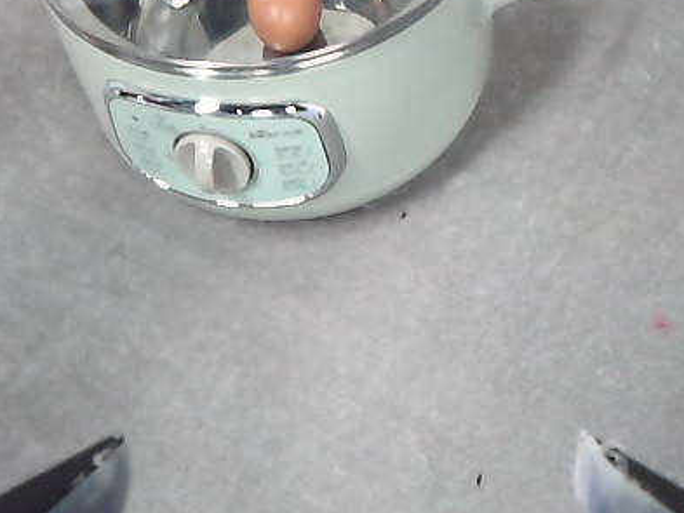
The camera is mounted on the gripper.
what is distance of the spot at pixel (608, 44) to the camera About 52.4cm
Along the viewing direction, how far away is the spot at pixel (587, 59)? About 51.9cm
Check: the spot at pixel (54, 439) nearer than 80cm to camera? Yes
